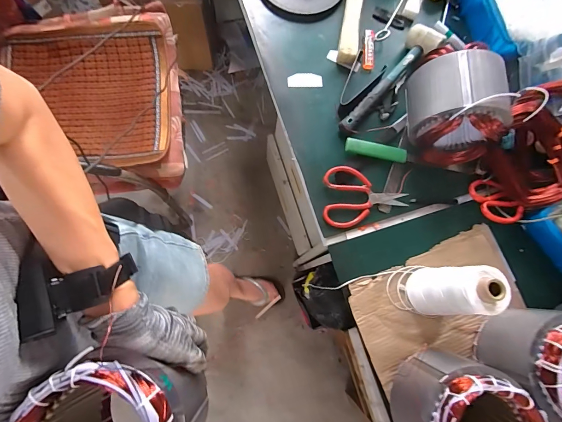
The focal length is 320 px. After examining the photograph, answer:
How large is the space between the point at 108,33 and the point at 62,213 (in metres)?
0.74

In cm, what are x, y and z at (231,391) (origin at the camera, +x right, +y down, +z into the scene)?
(-18.1, 66.6, 119.3)

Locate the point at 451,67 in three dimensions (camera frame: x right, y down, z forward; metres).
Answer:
(0.272, -0.228, 0.514)

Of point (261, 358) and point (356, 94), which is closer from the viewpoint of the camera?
point (356, 94)

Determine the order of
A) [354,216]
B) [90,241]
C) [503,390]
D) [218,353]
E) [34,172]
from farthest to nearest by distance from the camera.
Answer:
1. [218,353]
2. [354,216]
3. [503,390]
4. [90,241]
5. [34,172]

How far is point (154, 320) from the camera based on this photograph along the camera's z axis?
1.045ft

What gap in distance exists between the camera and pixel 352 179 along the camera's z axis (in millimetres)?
596

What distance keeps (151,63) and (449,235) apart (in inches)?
32.45

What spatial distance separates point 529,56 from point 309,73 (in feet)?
1.33

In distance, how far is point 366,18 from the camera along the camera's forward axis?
2.272 feet

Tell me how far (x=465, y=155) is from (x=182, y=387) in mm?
585

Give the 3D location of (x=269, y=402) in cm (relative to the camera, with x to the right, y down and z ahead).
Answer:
(-4.2, 70.8, 119.6)

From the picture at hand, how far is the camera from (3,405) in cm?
27.9

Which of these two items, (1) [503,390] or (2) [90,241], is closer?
(2) [90,241]

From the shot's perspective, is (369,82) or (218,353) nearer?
(369,82)

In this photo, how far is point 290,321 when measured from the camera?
1.26 metres

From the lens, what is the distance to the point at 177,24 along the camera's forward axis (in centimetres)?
115.4

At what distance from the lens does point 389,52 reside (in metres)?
0.70

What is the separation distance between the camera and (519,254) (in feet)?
1.95

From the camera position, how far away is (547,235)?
57.4 centimetres

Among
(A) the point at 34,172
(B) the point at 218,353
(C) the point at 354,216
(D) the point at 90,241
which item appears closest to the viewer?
(A) the point at 34,172

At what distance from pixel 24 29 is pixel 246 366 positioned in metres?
1.24

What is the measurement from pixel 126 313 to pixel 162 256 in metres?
0.23
